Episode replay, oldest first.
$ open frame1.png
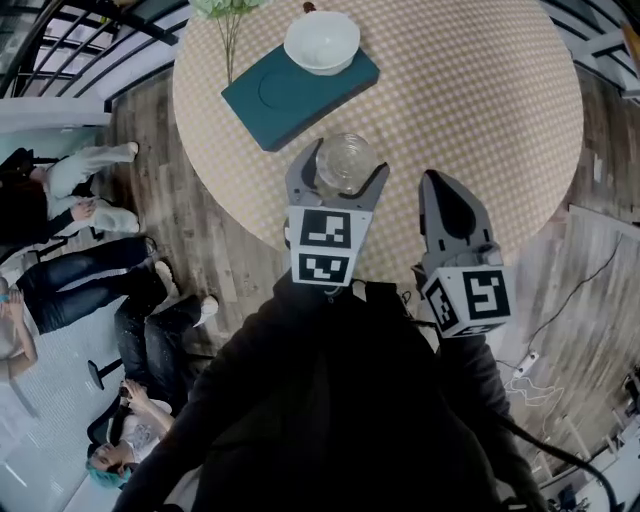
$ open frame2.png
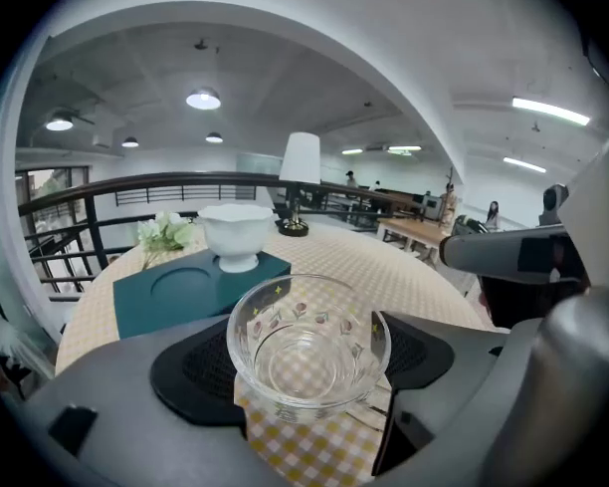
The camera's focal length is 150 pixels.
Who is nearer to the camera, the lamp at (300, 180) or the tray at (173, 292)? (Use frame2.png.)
the tray
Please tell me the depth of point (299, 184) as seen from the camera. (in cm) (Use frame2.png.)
54.5 cm
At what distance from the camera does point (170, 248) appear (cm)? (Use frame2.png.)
32.9 cm
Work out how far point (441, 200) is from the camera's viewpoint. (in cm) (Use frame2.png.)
219.7 cm
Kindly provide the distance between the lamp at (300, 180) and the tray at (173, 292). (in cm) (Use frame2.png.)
45.9 cm
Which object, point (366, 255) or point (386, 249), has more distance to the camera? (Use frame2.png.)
point (386, 249)
